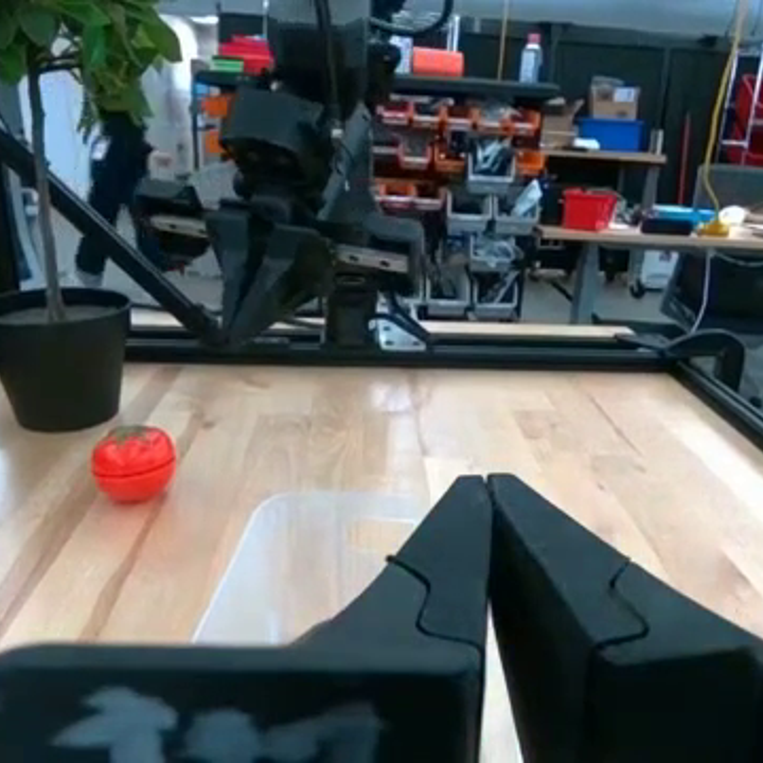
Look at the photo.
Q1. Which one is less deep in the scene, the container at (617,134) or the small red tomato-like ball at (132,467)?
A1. small red tomato-like ball

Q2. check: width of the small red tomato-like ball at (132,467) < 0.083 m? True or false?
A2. True.

